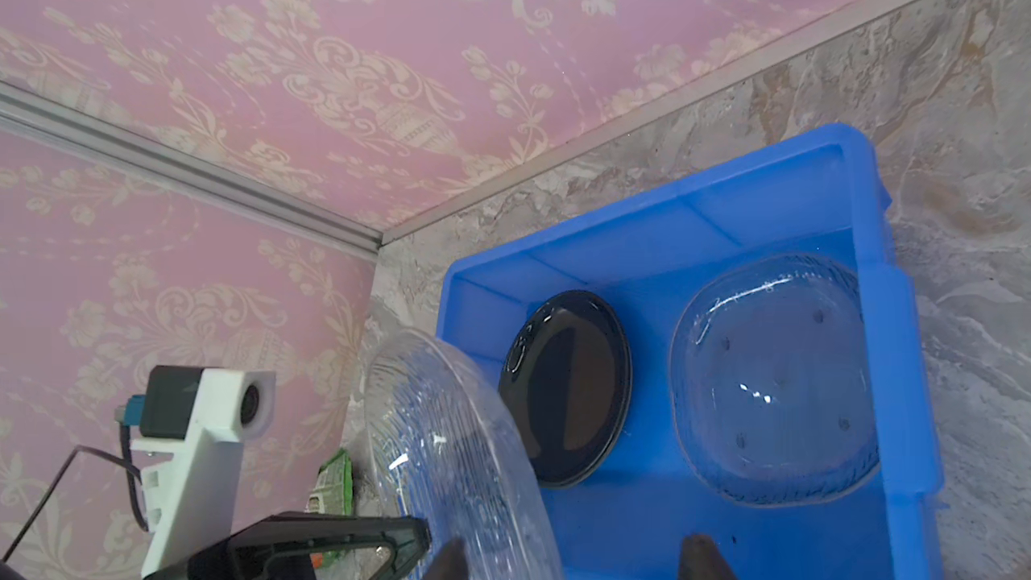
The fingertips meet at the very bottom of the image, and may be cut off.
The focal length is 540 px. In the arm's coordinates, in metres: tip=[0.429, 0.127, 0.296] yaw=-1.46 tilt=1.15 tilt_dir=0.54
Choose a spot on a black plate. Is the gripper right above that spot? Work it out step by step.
Black plate: at (564, 384)
Where the gripper would land: (945, 573)
Error right in the image ≈ -0.240 m
Error up in the image ≈ 0.135 m
Image right, in the arm's axes = (cos(yaw), sin(yaw)) = (cos(-1.46), sin(-1.46)) = (0.111, -0.994)
Image up, in the arm's axes = (-sin(yaw), cos(yaw)) = (0.994, 0.111)
Move = error right × image right + error up × image up = -0.240 × (0.111, -0.994) + 0.135 × (0.994, 0.111) = (0.108, 0.254) m
New position = tip + move = (0.429, 0.127) + (0.108, 0.254) = (0.537, 0.381) m
Length of the move = √(0.108² + 0.254²) = 0.276 m
Lined up (within 0.02 m)? 0.276 ≥ 0.02, so no
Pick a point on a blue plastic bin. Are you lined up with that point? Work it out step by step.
Blue plastic bin: at (838, 565)
Where the gripper would land: (945, 573)
Error right in the image ≈ -0.050 m
Error up in the image ≈ 0.004 m
Image right, in the arm's axes = (cos(yaw), sin(yaw)) = (cos(-1.46), sin(-1.46)) = (0.111, -0.994)
Image up, in the arm's axes = (-sin(yaw), cos(yaw)) = (0.994, 0.111)
Move = error right × image right + error up × image up = -0.050 × (0.111, -0.994) + 0.004 × (0.994, 0.111) = (-0.002, 0.050) m
New position = tip + move = (0.429, 0.127) + (-0.002, 0.050) = (0.427, 0.177) m
Length of the move = √((-0.002)² + 0.050²) = 0.050 m
Lined up (within 0.02 m)? 0.050 ≥ 0.02, so no
